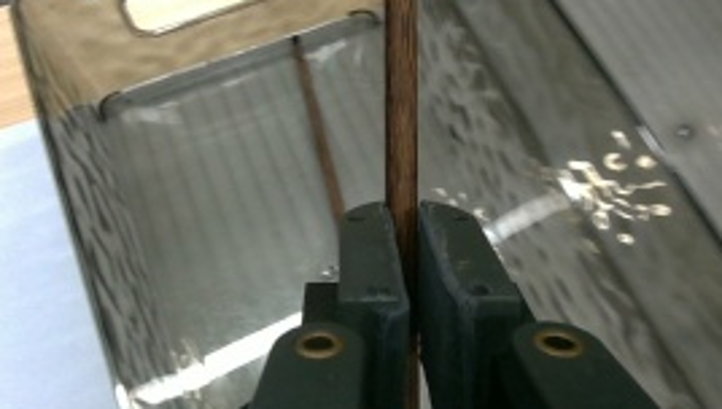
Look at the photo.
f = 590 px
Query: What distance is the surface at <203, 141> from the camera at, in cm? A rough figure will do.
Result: 28 centimeters
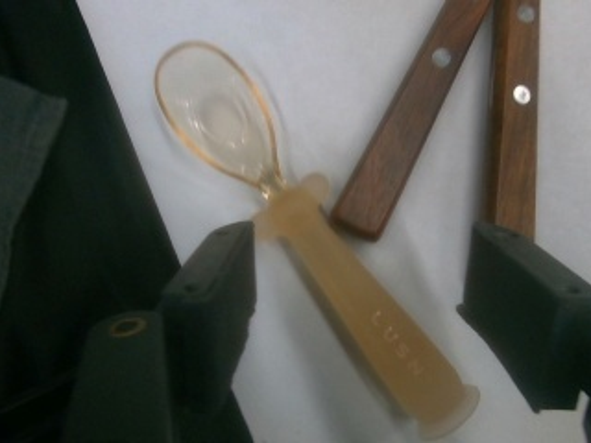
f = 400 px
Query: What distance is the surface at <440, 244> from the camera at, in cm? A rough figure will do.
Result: 13 centimeters
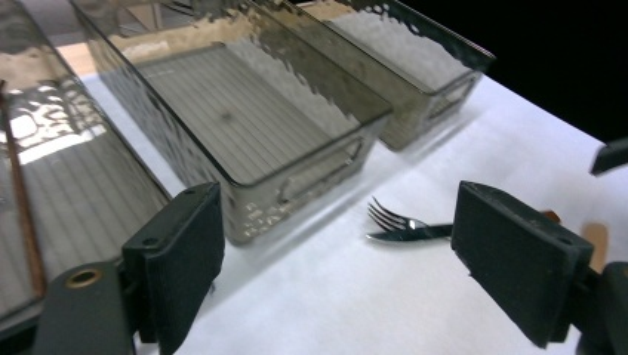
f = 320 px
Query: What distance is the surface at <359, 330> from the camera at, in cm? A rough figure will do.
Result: 22 centimeters
